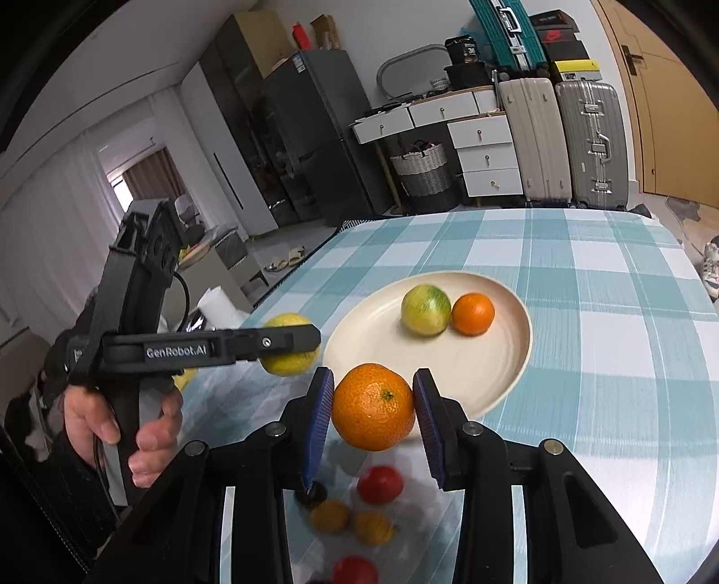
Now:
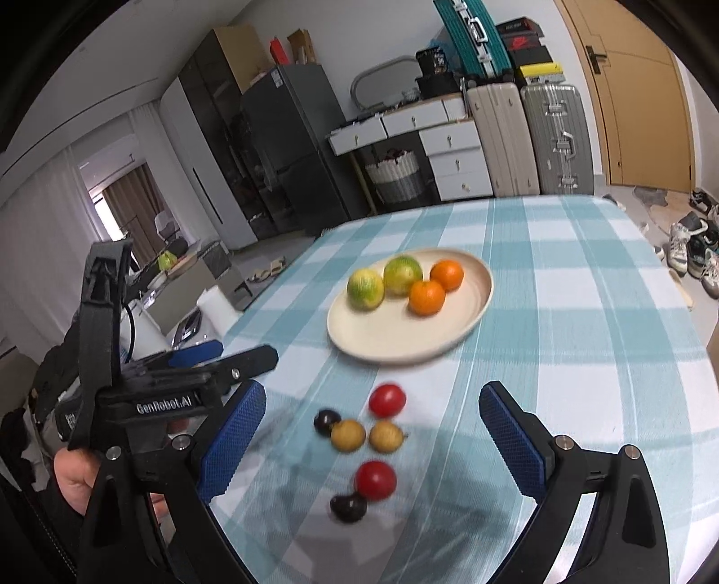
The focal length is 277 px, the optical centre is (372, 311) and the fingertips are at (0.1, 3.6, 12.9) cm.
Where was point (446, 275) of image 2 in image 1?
[475, 314]
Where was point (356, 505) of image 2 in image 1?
out of view
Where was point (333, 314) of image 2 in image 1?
[334, 344]
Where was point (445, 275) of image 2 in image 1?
[473, 314]
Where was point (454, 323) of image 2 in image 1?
[479, 382]
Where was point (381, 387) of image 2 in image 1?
[375, 469]
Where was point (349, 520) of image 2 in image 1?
out of view
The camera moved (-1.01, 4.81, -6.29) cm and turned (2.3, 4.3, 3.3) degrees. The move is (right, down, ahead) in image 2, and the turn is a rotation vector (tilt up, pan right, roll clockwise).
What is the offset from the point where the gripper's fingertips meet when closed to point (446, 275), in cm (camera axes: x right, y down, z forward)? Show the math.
Same point in image 1: (475, 314)
Lens distortion: small
With the camera's turn undone = (475, 314) rotated by (-2.3, -4.3, -3.3) degrees = (452, 320)
Shift in y = 320 - 275 = 45 px
Pixels from centre = 320 - 311 = 9 px
Depth = (focal length × move down - pixels from centre × move ahead) / shift = (277 × 4.81 - 9 × (-6.29)) / 45 = (1332.37 - (-56.61)) / 45 = 1388.98 / 45 = 30.9 cm
Right of the camera ≈ 8.6 cm
Down from the camera ≈ -4.2 cm
Offset = (right, down, depth) - fingertips = (8.6, -4.2, 30.9) - (0.1, 3.6, 12.9) = (8.5, -7.8, 18.0) cm
Between the fingers? no
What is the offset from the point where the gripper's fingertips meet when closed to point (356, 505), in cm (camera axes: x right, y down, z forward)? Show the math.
Same point in image 1: out of view, so can't triangulate
Depth ≈ 15.2 cm
Right of the camera ≈ -1.1 cm
Down from the camera ≈ 13.1 cm
Offset = (right, down, depth) - fingertips = (-1.1, 13.1, 15.2) - (0.1, 3.6, 12.9) = (-1.2, 9.5, 2.3) cm
Between the fingers? no
